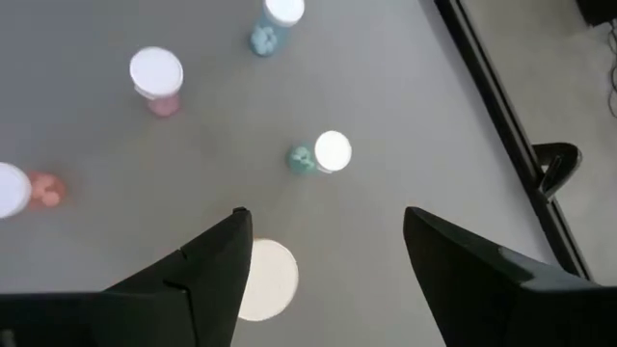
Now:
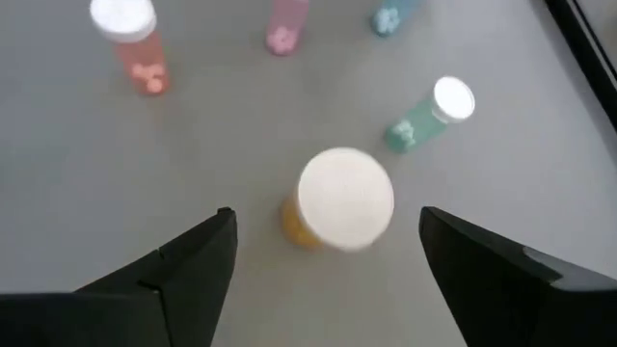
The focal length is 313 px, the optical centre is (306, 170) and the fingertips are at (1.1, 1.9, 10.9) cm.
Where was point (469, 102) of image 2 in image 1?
[346, 153]
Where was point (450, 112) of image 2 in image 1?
[331, 165]
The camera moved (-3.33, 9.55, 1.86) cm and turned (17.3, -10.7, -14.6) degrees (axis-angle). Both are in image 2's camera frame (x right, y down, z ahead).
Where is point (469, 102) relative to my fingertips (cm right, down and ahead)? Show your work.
In image 1: (346, 153)
Lens distortion: small
Without the rotation = (346, 153) rotated by (-17.3, 10.7, 14.6) degrees = (401, 269)
Shift in y = 269 - 102 = 167 px
Pixels from centre = 269 - 170 = 99 px
Depth = (focal length * move down - pixels from centre * move ahead) / shift = (313 * 9.55 - 99 * 1.86) / 167 = (2989.15 - 184.14) / 167 = 2805.01 / 167 = 16.8 cm
Right of the camera = (x - centre x) * depth / focal length = (469 - 306) * 16.8 / 313 = 8.7 cm
Down from the camera = (y - centre y) * depth / focal length = (102 - 170) * 16.8 / 313 = -3.6 cm
Offset = (right, down, depth) - fingertips = (8.7, -3.6, 16.8) - (1.1, 1.9, 10.9) = (7.6, -5.5, 5.9) cm
Would the fingertips close on that exact spot? no
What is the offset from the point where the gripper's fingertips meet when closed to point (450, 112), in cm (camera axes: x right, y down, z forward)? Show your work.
In image 1: (331, 165)
Lens distortion: small
Without the rotation = (331, 165) rotated by (-17.3, 10.7, 14.6) degrees = (382, 278)
Shift in y = 278 - 112 = 166 px
Pixels from centre = 278 - 170 = 108 px
Depth = (focal length * move down - pixels from centre * move ahead) / shift = (313 * 9.55 - 108 * 1.86) / 166 = (2989.15 - 200.88) / 166 = 2788.27 / 166 = 16.8 cm
Right of the camera = (x - centre x) * depth / focal length = (450 - 306) * 16.8 / 313 = 7.7 cm
Down from the camera = (y - centre y) * depth / focal length = (112 - 170) * 16.8 / 313 = -3.1 cm
Offset = (right, down, depth) - fingertips = (7.7, -3.1, 16.8) - (1.1, 1.9, 10.9) = (6.6, -5.0, 5.9) cm
Would the fingertips close on that exact spot? no
